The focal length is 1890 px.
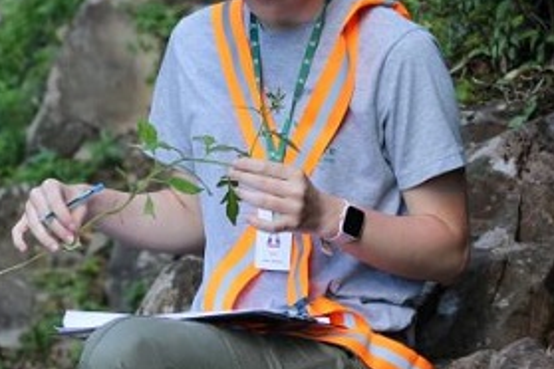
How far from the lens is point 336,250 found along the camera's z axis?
3.76 m

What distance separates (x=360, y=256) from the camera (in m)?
3.60

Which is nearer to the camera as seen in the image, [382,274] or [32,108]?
[382,274]

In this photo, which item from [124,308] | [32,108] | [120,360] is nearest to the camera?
[120,360]

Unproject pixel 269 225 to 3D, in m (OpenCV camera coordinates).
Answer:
(-0.01, 0.07, 3.38)

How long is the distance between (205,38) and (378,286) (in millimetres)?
633

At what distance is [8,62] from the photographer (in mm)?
8392

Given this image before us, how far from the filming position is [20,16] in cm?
850

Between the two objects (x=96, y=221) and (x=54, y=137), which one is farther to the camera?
(x=54, y=137)

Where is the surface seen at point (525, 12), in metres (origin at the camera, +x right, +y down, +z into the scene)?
(0.66, -0.46, 5.03)

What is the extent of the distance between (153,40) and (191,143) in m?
3.80

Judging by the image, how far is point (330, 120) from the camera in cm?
373

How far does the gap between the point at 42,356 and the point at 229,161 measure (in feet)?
10.7

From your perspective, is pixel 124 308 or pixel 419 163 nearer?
pixel 419 163

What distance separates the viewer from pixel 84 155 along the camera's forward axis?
24.5 ft

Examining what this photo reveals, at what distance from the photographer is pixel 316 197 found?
341 cm

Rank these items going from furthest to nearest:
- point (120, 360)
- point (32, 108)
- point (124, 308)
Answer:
point (32, 108), point (124, 308), point (120, 360)

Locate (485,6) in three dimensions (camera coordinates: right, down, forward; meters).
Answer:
(0.57, -0.49, 5.18)

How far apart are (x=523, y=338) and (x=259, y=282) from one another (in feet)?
2.02

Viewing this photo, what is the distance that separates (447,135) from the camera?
12.0 ft

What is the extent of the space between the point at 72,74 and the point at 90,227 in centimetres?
396

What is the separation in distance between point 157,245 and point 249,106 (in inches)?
16.1

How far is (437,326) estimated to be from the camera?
13.7 feet
